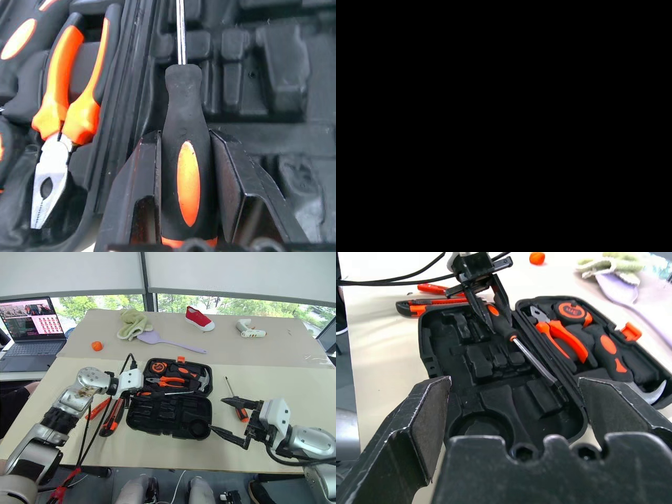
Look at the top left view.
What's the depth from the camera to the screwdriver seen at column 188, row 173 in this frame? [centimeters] 7.8 centimeters
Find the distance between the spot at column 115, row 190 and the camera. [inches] 2.5 inches
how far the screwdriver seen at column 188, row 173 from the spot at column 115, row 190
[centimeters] 2.8 centimeters
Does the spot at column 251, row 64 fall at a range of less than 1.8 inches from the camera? no
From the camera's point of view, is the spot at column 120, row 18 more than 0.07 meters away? yes
